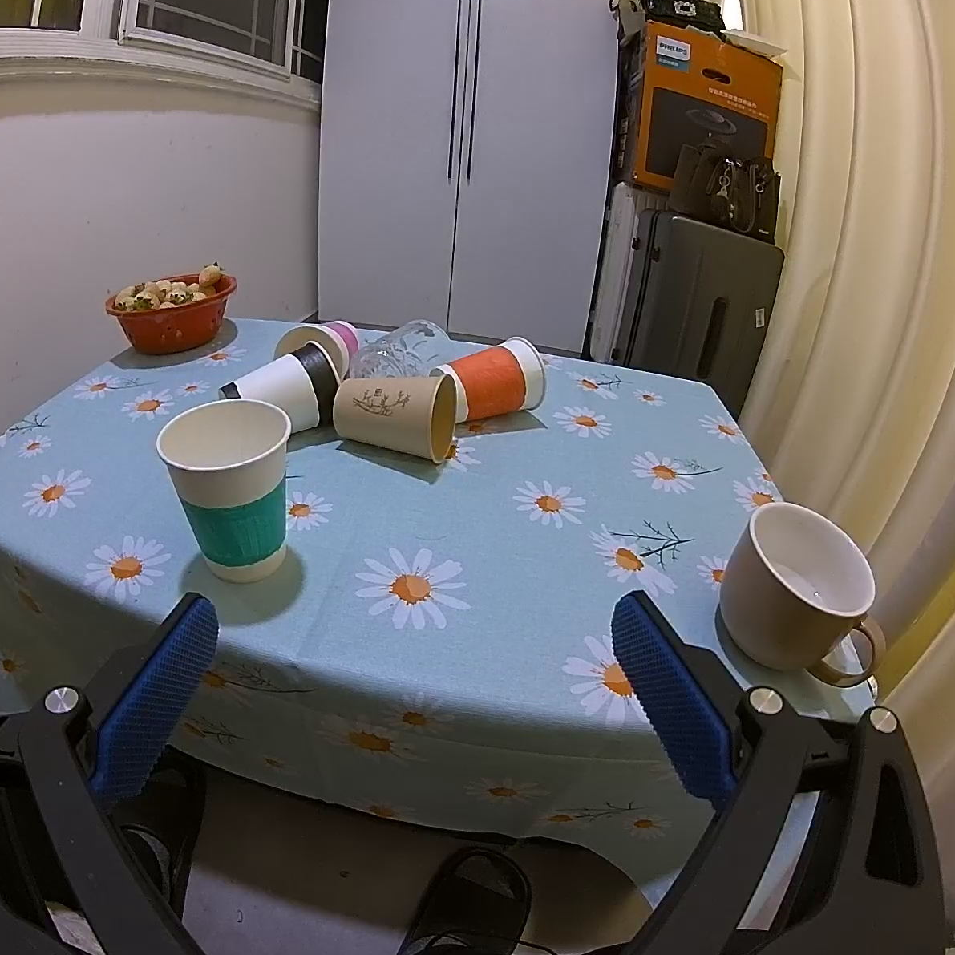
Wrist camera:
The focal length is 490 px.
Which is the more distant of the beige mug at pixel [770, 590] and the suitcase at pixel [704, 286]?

the suitcase

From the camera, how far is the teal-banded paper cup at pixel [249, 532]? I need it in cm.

25.9 centimetres

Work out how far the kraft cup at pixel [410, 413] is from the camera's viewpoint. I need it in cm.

36.5 centimetres

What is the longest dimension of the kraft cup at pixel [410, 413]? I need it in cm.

10.0 centimetres

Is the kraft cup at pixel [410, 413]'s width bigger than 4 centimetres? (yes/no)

yes

